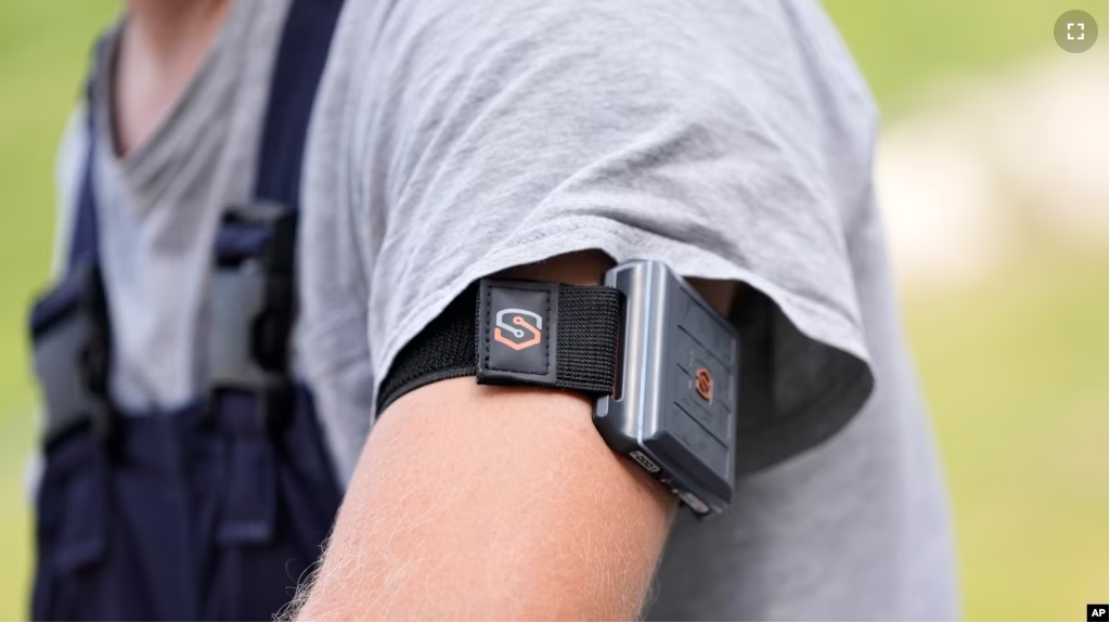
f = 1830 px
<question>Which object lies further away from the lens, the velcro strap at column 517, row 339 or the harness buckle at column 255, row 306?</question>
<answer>The harness buckle</answer>
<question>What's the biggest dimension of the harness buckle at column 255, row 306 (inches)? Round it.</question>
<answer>3 inches</answer>
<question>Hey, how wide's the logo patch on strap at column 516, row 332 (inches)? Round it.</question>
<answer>1 inch</answer>
